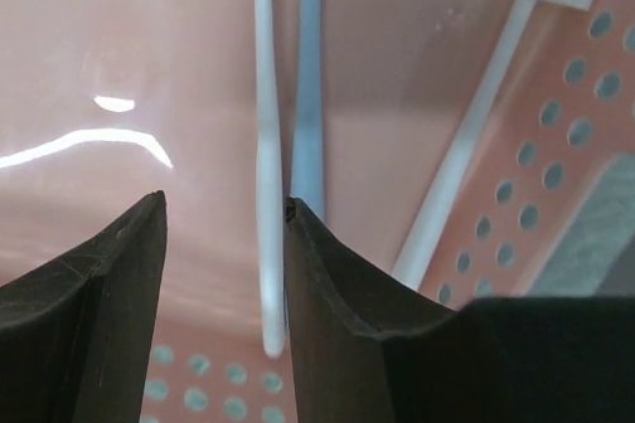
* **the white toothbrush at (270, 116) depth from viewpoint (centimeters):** 19
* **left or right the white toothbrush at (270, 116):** right
